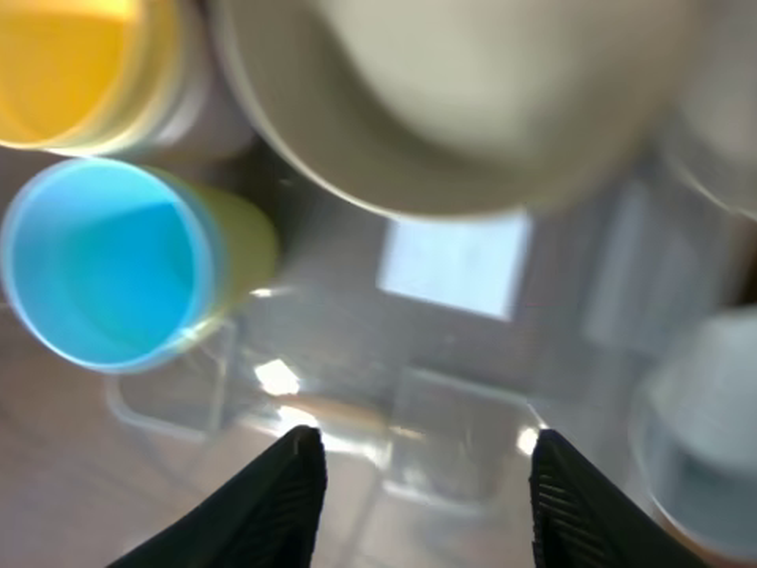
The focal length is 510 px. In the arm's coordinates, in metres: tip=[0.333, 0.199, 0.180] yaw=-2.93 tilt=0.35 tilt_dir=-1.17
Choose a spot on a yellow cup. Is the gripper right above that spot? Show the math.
Yellow cup: at (35, 71)
Spot straight below the gripper: (447, 316)
Offset right in the picture ≈ -0.142 m
Offset up in the picture ≈ 0.101 m
Picture right, in the arm's axes = (cos(yaw), sin(yaw)) = (cos(-2.93), sin(-2.93)) = (-0.978, -0.210)
Picture up, in the arm's axes = (-sin(yaw), cos(yaw)) = (0.210, -0.978)
Move = offset right × picture right + offset up × picture up = -0.142 × (-0.978, -0.210) + 0.101 × (0.210, -0.978) = (0.160, -0.069) m
Goal = tip + move = (0.333, 0.199) + (0.160, -0.069) = (0.493, 0.130) m
Distance to move = √(0.160² + (-0.069)²) = 0.174 m
Lined up (within 0.02 m)? 0.174 ≥ 0.02, so no
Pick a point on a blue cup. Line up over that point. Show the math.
Blue cup: at (112, 273)
Spot straight below the gripper: (447, 316)
Offset right in the picture ≈ -0.147 m
Offset up in the picture ≈ 0.027 m
Picture right, in the arm's axes = (cos(yaw), sin(yaw)) = (cos(-2.93), sin(-2.93)) = (-0.978, -0.210)
Picture up, in the arm's axes = (-sin(yaw), cos(yaw)) = (0.210, -0.978)
Move = offset right × picture right + offset up × picture up = -0.147 × (-0.978, -0.210) + 0.027 × (0.210, -0.978) = (0.149, 0.004) m
Goal = tip + move = (0.333, 0.199) + (0.149, 0.004) = (0.482, 0.203) m
Distance to move = √(0.149² + 0.004²) = 0.149 m
Already lined up (within 0.02 m)? 0.149 ≥ 0.02, so no
